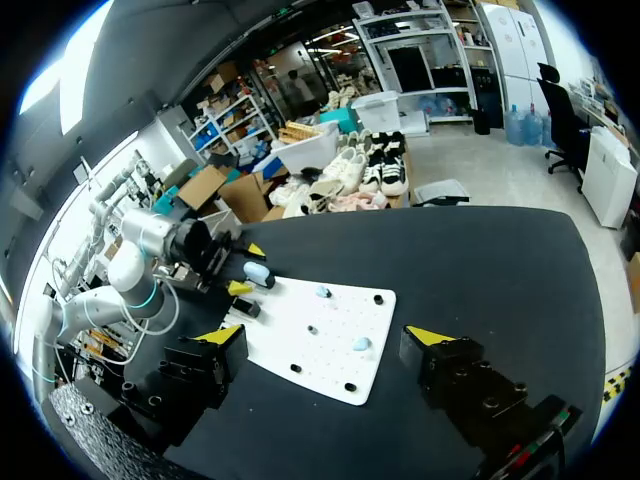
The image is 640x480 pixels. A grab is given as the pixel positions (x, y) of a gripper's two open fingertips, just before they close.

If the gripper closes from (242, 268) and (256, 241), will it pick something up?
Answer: Yes

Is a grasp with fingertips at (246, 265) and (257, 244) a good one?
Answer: Yes

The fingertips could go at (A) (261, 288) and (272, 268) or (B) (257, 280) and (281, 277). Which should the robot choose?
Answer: A

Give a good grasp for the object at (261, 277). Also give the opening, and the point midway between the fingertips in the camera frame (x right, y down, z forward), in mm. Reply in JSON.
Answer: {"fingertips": [[259, 289], [268, 265]], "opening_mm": 53, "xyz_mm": [-106, 46, 359]}

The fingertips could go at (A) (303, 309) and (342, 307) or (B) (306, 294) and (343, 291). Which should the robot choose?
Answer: B

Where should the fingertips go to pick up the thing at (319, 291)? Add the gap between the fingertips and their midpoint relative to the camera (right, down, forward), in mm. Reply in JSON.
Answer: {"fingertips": [[321, 304], [327, 284]], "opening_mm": 35, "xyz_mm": [0, 66, 317]}

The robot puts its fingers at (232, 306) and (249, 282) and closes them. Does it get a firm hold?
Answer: Yes

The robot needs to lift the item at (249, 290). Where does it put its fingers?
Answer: [[235, 298], [261, 289]]

